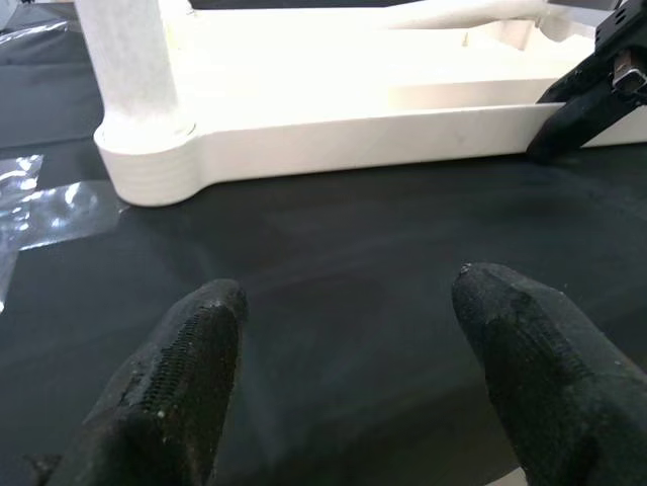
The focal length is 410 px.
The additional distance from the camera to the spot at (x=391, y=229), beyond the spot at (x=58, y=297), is 5.4 centimetres.
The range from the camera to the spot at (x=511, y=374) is 7.4 centimetres.
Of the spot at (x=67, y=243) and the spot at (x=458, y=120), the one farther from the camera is the spot at (x=458, y=120).
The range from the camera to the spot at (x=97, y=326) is 16.4 centimetres.
